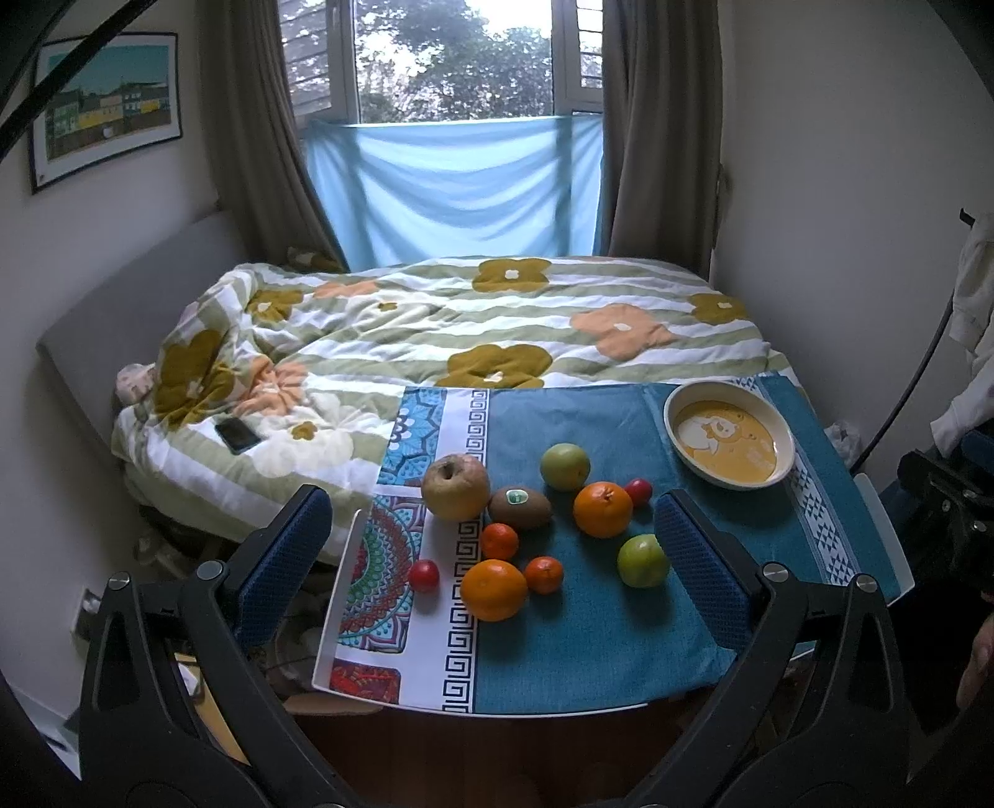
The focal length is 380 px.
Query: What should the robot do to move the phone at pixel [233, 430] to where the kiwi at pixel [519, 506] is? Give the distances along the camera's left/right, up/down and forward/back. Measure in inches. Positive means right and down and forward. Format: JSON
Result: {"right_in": 25.9, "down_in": 0.1, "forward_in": -15.7}
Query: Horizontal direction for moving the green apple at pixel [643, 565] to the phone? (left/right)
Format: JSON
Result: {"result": "left"}
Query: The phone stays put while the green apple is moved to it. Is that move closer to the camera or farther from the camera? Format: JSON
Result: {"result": "farther"}
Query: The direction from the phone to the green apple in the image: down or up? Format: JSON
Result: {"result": "down"}
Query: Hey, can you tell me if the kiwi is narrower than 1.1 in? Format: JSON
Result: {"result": false}
